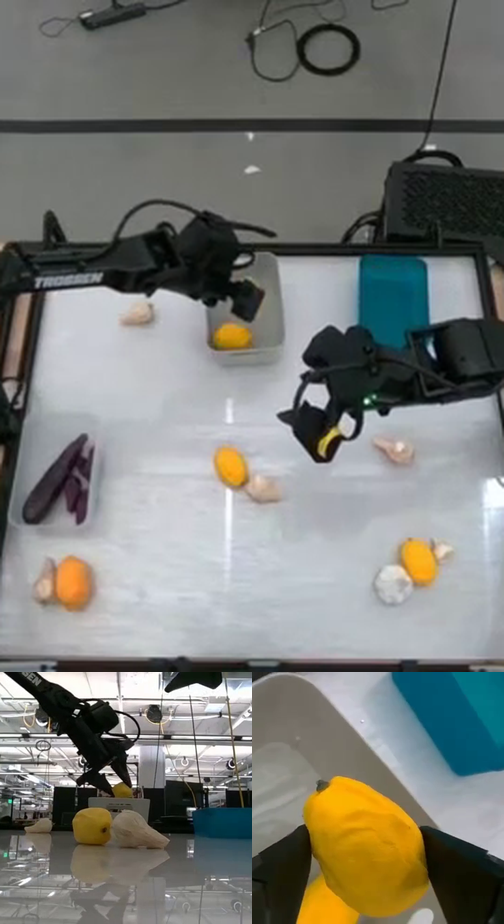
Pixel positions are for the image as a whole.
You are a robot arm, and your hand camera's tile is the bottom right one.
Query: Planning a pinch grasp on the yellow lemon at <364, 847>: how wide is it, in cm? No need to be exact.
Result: 6
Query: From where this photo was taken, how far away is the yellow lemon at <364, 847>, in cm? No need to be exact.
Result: 9
